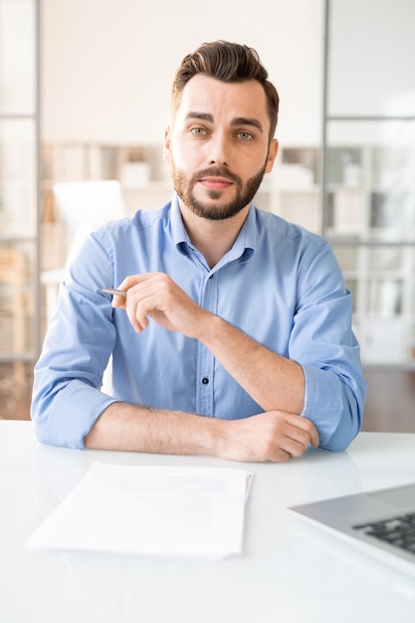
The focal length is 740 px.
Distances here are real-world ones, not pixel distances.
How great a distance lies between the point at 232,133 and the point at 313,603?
1.11 meters

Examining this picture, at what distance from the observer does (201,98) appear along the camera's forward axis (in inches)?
61.9

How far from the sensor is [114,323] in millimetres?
1578

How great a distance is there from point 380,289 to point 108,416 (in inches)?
193

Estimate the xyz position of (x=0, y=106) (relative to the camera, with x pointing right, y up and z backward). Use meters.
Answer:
(-1.64, 1.62, -5.85)

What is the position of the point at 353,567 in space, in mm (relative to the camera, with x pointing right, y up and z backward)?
(147, -257, -741)

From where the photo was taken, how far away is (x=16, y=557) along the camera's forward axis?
0.75 metres

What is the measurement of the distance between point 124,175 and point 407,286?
2.90 metres

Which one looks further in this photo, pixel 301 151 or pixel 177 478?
pixel 301 151

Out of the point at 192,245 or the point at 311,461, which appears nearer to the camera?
the point at 311,461

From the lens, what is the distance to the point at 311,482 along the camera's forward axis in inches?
41.0

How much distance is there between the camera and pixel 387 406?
15.3 feet

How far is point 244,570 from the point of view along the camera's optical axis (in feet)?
2.39

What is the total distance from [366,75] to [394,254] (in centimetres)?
137

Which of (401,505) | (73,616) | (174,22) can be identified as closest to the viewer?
(73,616)

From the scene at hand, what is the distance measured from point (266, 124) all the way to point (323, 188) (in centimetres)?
414

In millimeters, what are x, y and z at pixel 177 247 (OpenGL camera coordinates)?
(-66, 141, -1628)

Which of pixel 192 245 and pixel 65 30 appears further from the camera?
pixel 65 30

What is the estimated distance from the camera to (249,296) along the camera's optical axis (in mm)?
1621

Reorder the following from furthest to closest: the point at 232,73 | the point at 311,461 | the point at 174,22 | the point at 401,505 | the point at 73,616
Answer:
the point at 174,22 > the point at 232,73 > the point at 311,461 > the point at 401,505 > the point at 73,616

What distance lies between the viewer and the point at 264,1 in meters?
6.46

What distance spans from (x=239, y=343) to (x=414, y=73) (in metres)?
4.79

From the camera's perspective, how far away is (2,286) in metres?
6.31
